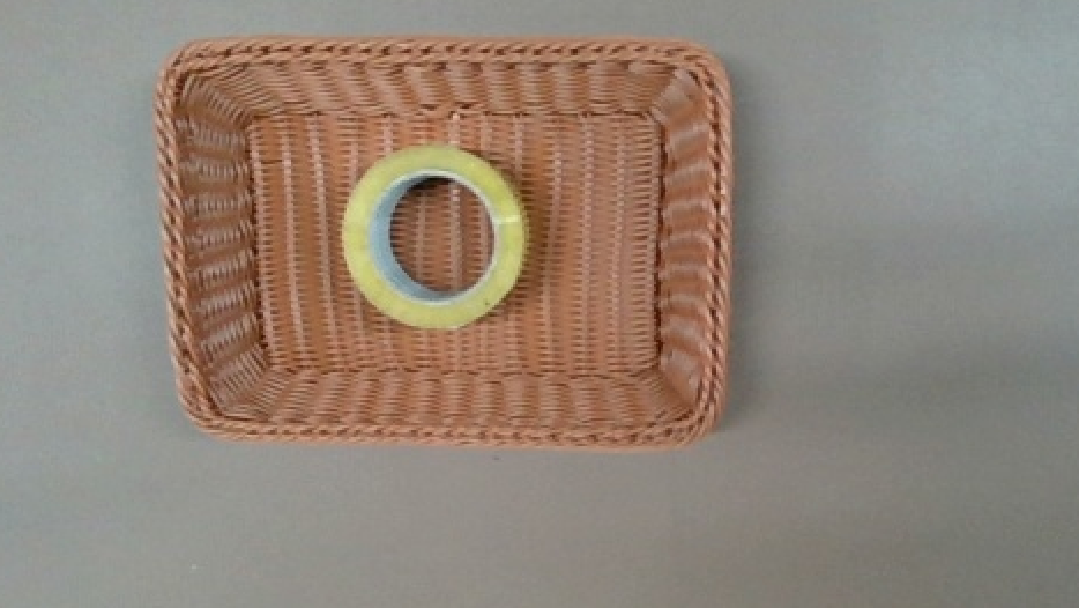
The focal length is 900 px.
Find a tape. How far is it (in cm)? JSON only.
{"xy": [366, 239], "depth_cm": 56.1}
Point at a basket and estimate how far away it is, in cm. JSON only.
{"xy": [444, 47], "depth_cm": 52.9}
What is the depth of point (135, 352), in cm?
62.2
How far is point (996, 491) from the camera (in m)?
0.62
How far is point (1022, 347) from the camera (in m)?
0.60
